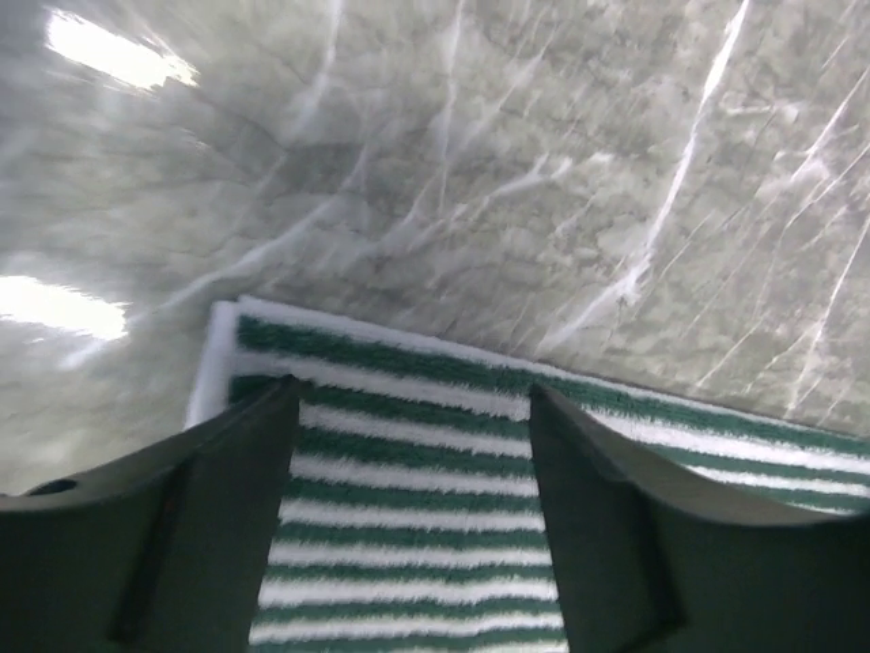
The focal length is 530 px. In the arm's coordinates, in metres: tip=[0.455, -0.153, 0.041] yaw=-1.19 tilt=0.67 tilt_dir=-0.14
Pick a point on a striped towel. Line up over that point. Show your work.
Striped towel: pixel (409, 547)
Going straight down, the gripper lands at: (390, 366)
Error right in the picture ≈ 0.005 m
Error up in the picture ≈ -0.070 m
Picture right, in the arm's axes = (cos(yaw), sin(yaw)) = (cos(-1.19), sin(-1.19)) = (0.372, -0.928)
Picture up, in the arm's axes = (-sin(yaw), cos(yaw)) = (0.928, 0.372)
Move = error right × picture right + error up × picture up = 0.005 × (0.372, -0.928) + (-0.070) × (0.928, 0.372) = (-0.063, -0.031) m
New position = tip + move = (0.455, -0.153) + (-0.063, -0.031) = (0.392, -0.184) m
Length of the move = √((-0.063)² + (-0.031)²) = 0.070 m
Lined up before the move (within 0.02 m)? 0.070 ≥ 0.02, so no
